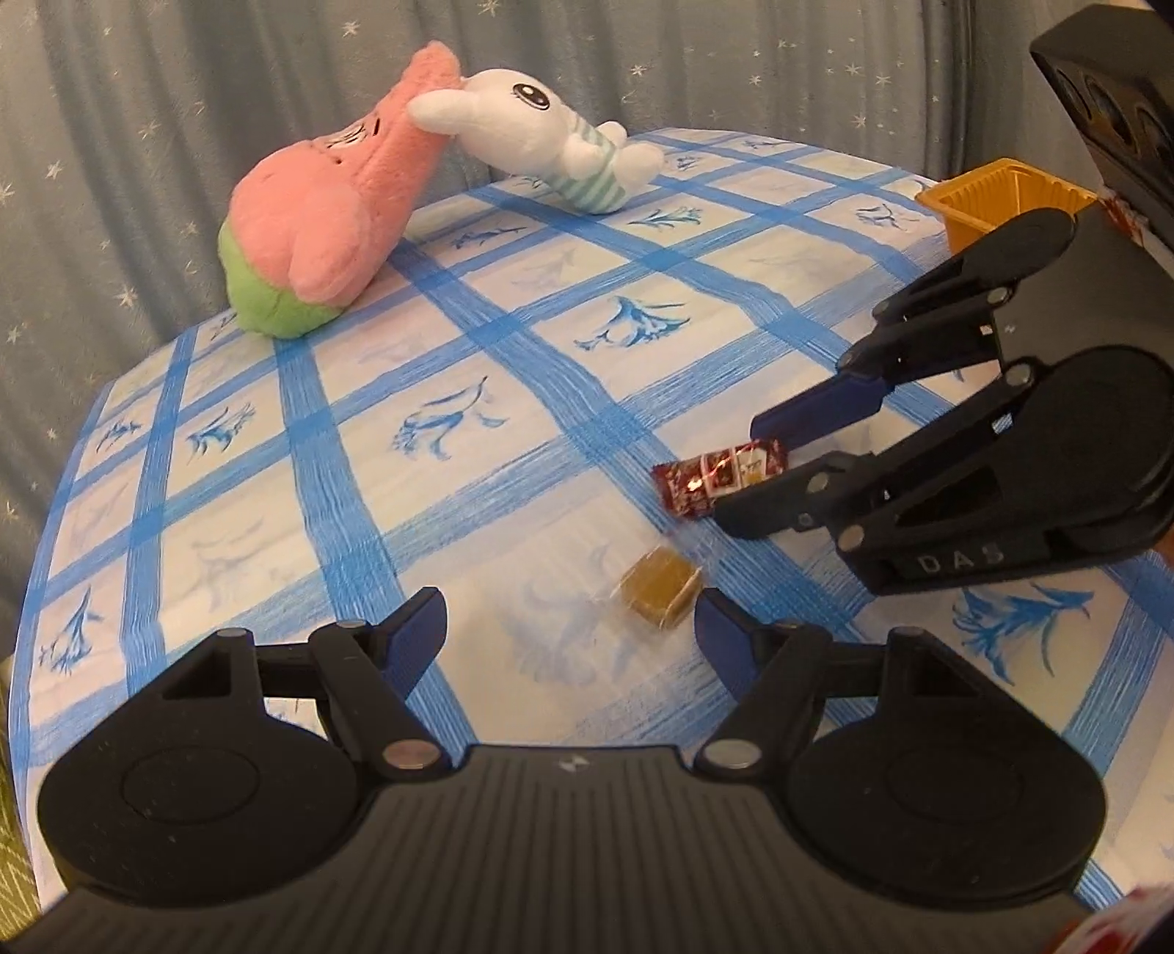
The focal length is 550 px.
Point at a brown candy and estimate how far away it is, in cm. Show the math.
Location: (659, 593)
Edge pixels: (640, 615), (683, 555)
Span in the image = √((683 − 640)² + (615 − 555)²) = 74 px
Real span ≈ 2.3 cm
Distance from the camera = focal length × real span / span in the image = 550 × 2.3 / 74 = 17.1 cm
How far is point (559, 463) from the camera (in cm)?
22.2
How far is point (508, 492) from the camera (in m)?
0.216
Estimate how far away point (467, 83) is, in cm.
33.1
